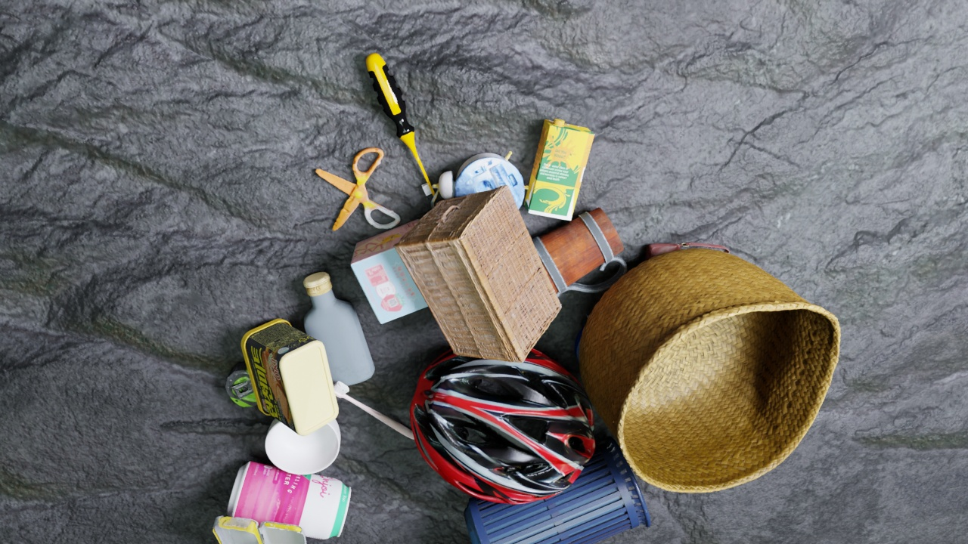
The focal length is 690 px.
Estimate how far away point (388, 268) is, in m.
0.869
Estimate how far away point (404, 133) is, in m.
0.848
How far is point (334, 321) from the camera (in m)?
0.928
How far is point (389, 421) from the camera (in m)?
0.993
